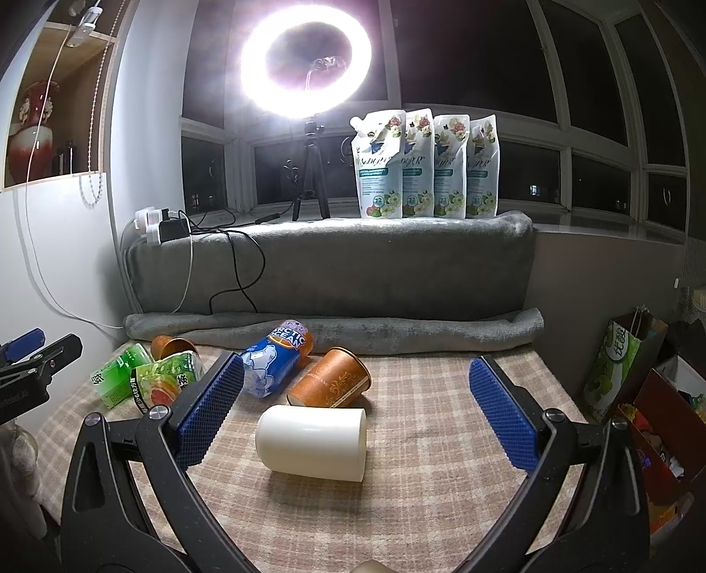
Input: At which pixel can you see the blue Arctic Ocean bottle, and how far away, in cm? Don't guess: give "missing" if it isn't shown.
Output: [276, 362], 33.5cm
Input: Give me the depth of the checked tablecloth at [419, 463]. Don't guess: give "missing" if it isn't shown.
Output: 22.4cm
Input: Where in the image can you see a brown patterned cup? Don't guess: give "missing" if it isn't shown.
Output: [331, 381]
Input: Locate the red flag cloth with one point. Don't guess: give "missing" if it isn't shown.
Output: missing
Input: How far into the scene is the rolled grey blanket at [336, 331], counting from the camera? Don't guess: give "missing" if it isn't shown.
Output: 42.4cm
